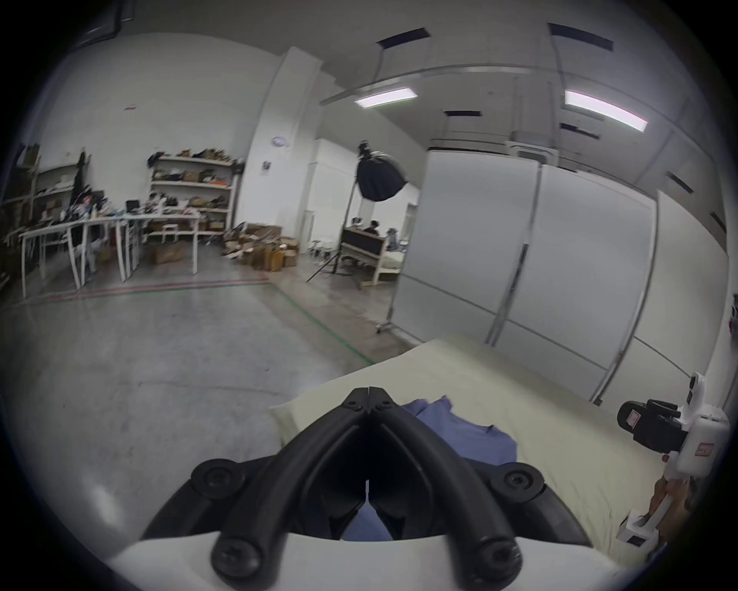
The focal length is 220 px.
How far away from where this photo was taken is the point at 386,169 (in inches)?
113.27

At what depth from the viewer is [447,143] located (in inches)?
260.23

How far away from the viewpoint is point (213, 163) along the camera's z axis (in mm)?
3311

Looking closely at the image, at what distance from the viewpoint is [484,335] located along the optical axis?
152.8 centimetres

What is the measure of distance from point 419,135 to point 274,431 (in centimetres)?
1008.2

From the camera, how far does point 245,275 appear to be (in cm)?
263.2

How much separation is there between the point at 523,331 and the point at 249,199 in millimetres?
5388

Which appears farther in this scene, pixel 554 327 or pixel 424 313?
pixel 424 313

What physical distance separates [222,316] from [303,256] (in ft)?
10.772

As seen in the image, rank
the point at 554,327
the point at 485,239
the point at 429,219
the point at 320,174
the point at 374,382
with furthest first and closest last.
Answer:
1. the point at 320,174
2. the point at 429,219
3. the point at 485,239
4. the point at 554,327
5. the point at 374,382

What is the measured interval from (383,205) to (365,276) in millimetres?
3894

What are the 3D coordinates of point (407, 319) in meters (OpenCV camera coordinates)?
(0.359, 0.220, 2.019)

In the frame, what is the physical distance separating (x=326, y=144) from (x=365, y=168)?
10.743 feet

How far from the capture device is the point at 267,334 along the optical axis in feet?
5.122

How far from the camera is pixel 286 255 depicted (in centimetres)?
342.1

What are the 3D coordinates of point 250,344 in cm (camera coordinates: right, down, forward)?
(-83.8, 34.3, 137.8)

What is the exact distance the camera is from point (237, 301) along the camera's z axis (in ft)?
6.336

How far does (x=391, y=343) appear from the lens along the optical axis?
6.356ft

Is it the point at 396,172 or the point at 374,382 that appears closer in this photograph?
the point at 374,382

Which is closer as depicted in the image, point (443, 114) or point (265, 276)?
point (265, 276)

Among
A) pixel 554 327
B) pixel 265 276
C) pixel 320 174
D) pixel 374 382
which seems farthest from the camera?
pixel 320 174

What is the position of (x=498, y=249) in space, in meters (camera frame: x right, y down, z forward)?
(0.957, -0.344, 1.412)

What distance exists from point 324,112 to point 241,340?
653.3 cm
